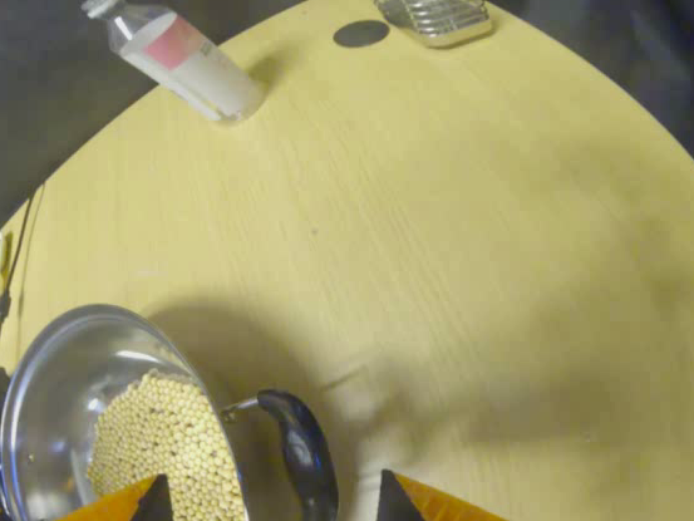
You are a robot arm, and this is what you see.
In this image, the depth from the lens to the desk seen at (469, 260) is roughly 22.3 cm.
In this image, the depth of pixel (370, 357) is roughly 22.2 cm.
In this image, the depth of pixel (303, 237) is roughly 27.1 cm.
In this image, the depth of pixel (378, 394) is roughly 21.1 cm.
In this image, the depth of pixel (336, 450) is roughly 20.6 cm.
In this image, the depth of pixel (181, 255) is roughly 31.0 cm.
